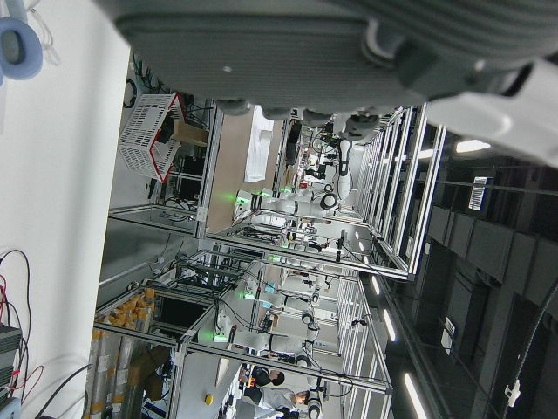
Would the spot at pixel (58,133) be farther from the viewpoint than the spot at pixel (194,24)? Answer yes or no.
Yes
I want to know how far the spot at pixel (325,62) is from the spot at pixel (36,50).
~84 cm
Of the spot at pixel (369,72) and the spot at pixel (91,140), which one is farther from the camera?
The spot at pixel (91,140)
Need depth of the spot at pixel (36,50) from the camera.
~75 cm
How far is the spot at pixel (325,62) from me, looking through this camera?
~10 cm
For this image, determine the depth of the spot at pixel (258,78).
~11 cm
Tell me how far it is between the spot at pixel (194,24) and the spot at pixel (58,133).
~96 cm
